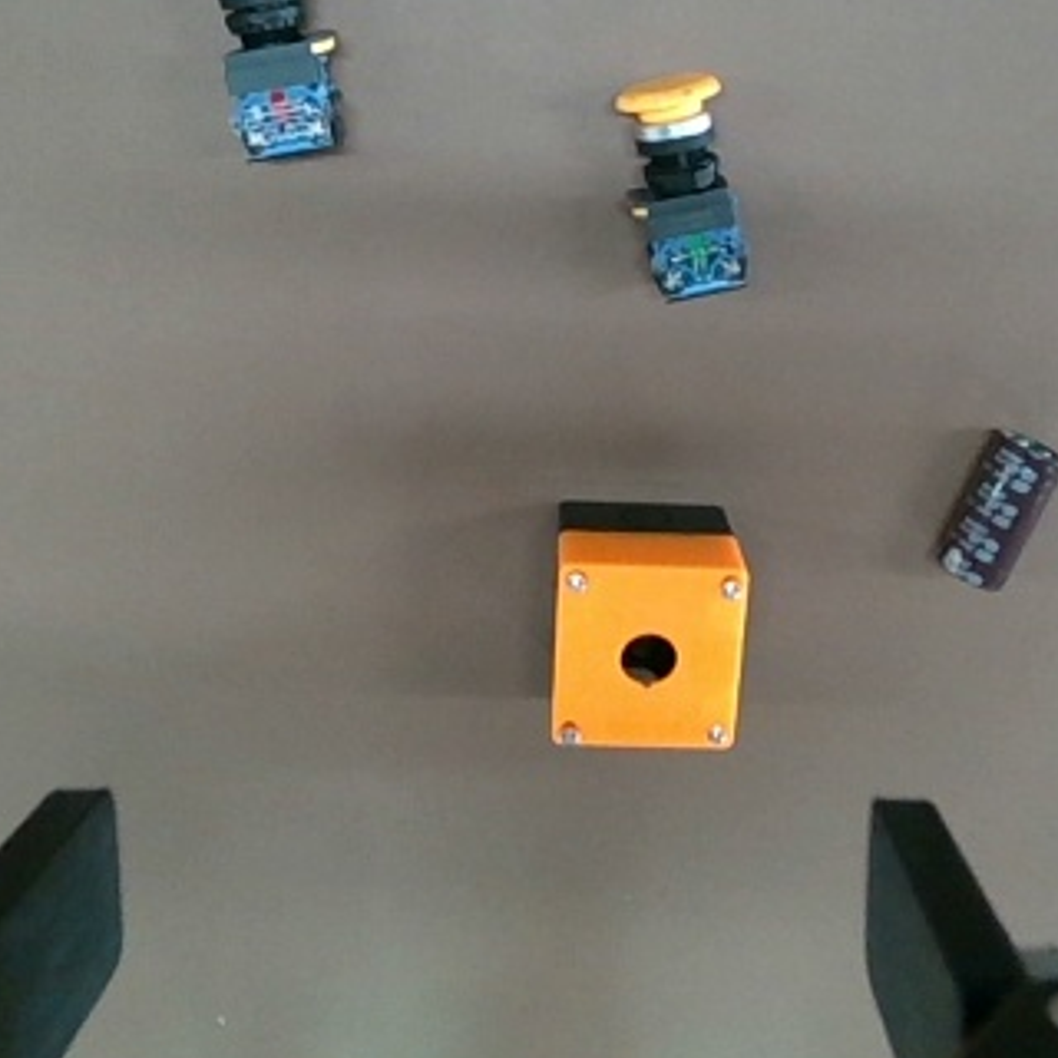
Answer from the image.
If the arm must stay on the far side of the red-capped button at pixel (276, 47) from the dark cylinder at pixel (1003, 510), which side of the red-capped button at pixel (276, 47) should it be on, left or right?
Left
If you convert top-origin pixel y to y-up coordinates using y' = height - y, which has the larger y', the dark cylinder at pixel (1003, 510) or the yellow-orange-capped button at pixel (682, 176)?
The yellow-orange-capped button
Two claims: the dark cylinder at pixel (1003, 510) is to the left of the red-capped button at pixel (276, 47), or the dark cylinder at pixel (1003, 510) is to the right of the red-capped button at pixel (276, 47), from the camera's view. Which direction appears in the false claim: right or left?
Left
